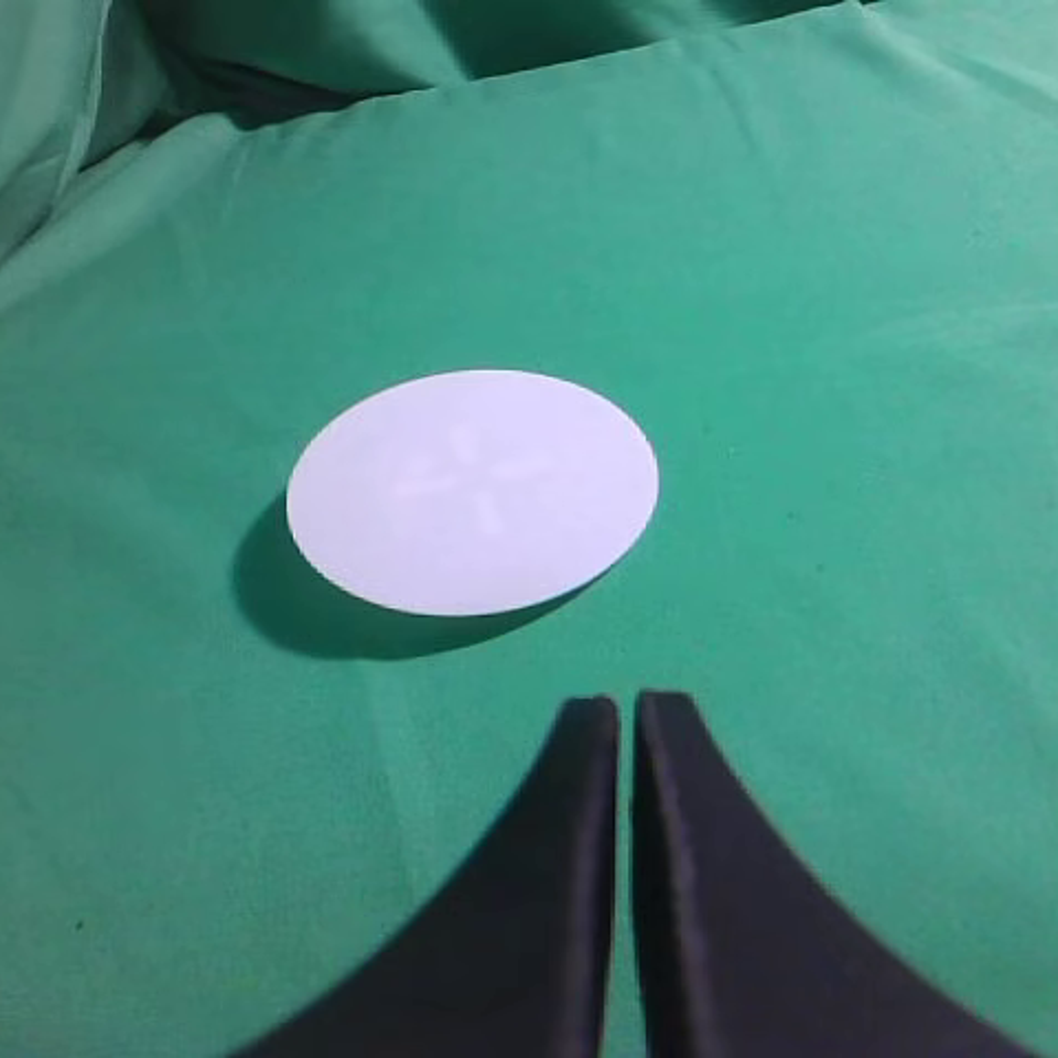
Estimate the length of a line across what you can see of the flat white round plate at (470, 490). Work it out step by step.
True size ≈ 11.8 cm
Opposite edges: (287, 493), (657, 493)
Size in pixels = 657 − 287 = 370 px
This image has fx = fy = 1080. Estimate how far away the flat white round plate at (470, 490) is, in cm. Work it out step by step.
Distance from the camera = focal length × true size / size in pixels = 1080 × 11.8 / 370 = 34.4 cm
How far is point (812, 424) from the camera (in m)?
0.358
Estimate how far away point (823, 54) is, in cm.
61.3
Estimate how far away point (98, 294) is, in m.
0.510
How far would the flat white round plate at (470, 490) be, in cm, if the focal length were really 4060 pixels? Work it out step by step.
Distance from the camera = focal length × true size / size in pixels = 4060 × 11.8 / 370 = 129.5 cm
